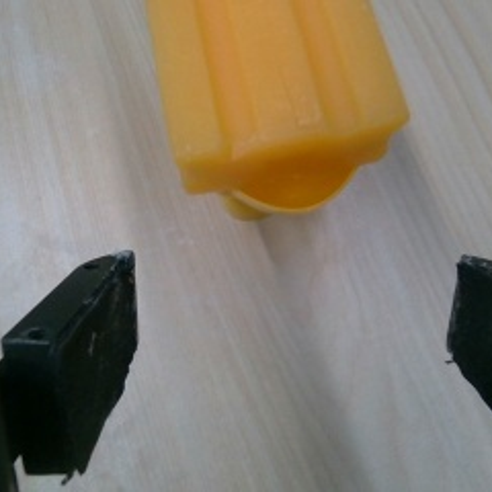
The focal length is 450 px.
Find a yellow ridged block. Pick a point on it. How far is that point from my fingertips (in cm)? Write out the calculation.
Where the fingertips would meet: at (284, 271), depth ~ 11.2 cm
Yellow ridged block: at (283, 105), depth ~ 13.0 cm
Ahead = object depth - fingertip depth = 13.0 - 11.2 = 1.8 cm
Right of the fingertips ~ 0.1 cm
Down from the fingertips ~ -4.7 cm
Distance = sqrt(ahead**2 + right**2 + down**2) = sqrt(1.8**2 + 0.1**2 + (-4.7)**2) = 5.0 cm
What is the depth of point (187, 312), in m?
0.200
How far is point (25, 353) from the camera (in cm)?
6.3
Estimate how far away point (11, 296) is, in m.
0.202
